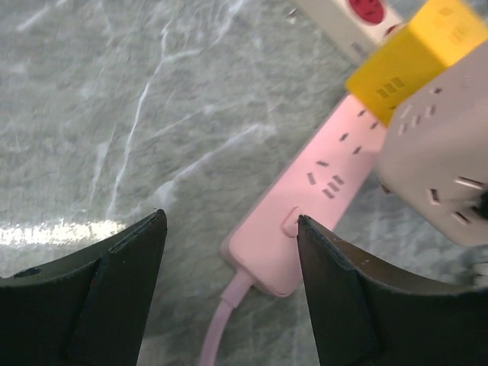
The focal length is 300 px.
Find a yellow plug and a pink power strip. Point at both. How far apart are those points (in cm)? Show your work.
Yellow plug: at (446, 30), depth ≈ 17.0 cm
Pink power strip: at (319, 184), depth ≈ 18.0 cm
Gap in the image plane ≈ 11.4 cm
Depth gap = 18.0 − 17.0 = 1.0 cm
Distance = √(gap in the image plane² + depth gap²) = √(11.4² + 1.0²) = 11.4 cm
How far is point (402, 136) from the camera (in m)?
0.121
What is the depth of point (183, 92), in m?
0.200
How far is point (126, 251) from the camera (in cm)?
9.9
